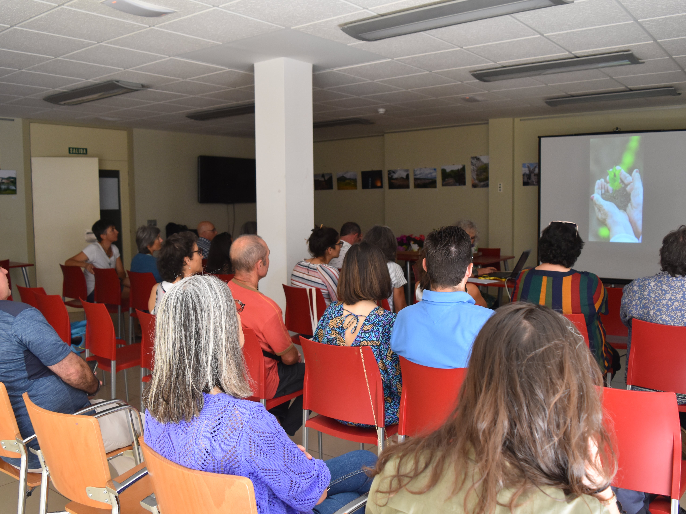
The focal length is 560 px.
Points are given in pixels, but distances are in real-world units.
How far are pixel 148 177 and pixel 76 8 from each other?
6.18m

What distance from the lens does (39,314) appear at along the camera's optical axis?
7.50 feet

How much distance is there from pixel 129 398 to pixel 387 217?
6.60m

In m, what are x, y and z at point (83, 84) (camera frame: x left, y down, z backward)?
(2.58, -1.72, -5.52)

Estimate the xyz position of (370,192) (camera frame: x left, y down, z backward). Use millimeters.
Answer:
(-517, -1214, -10435)

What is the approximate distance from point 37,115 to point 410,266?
17.9 ft

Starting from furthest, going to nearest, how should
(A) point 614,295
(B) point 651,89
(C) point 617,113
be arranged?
(C) point 617,113
(B) point 651,89
(A) point 614,295

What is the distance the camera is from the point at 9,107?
268 inches

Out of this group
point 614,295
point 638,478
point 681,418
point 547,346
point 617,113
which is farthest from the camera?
point 617,113

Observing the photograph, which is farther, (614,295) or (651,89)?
(651,89)

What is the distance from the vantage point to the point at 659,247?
766cm

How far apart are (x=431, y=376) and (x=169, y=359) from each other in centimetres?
102

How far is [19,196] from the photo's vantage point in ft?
25.7

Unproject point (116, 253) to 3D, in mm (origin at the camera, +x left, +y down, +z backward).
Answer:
(2581, -35, -6301)

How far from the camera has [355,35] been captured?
3.90 m

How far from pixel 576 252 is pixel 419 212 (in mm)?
6575

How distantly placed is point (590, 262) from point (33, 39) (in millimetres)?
7303

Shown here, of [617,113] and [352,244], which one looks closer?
[352,244]

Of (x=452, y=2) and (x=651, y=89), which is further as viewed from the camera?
(x=651, y=89)

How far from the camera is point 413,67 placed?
493cm

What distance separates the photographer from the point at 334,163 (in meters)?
10.9

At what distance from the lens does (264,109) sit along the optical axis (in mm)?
4891

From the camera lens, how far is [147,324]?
3.19 meters
